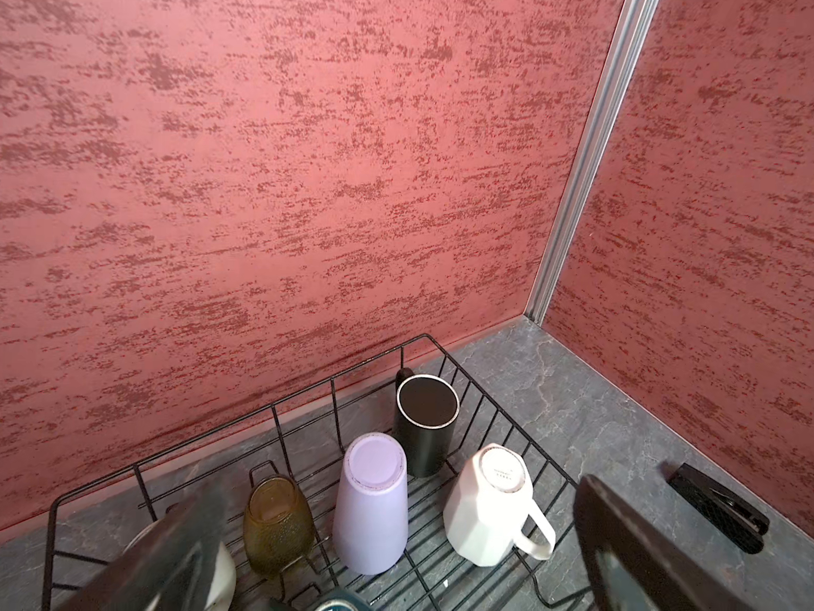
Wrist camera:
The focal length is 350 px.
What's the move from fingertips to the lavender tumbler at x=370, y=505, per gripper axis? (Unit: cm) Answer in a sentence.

From the current fingertip position, the lavender tumbler at x=370, y=505 is reached by moving 2.3 centimetres to the left, 21.8 centimetres down and 14.7 centimetres forward.

